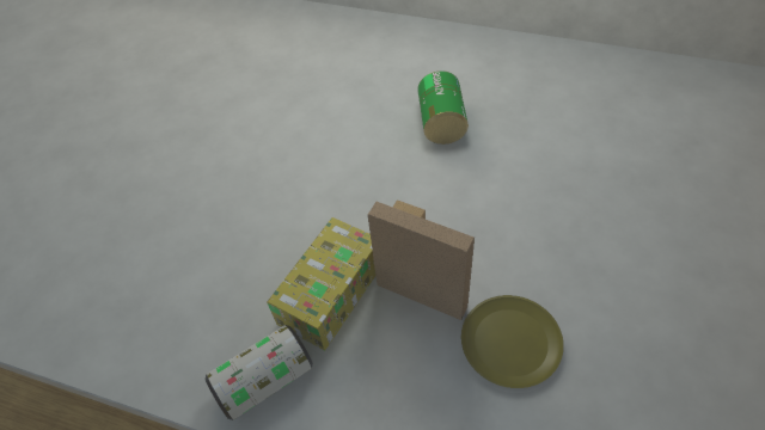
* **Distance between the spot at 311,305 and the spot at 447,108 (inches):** 15.8
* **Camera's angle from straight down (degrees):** 37
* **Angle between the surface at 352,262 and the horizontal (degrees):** 0
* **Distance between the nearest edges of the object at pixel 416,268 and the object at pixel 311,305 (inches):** 0.3
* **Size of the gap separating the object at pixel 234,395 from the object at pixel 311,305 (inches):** 0.2
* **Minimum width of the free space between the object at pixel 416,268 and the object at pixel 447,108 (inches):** 10.1
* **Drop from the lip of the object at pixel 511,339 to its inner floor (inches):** 0.3
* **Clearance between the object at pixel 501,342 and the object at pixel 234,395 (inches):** 7.7
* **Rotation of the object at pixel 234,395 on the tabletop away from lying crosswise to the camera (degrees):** 35
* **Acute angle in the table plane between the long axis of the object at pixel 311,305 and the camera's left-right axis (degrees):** 60
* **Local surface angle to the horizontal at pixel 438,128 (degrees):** 90
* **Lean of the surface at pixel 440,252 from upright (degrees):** 0
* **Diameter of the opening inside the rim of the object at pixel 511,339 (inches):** 5.0
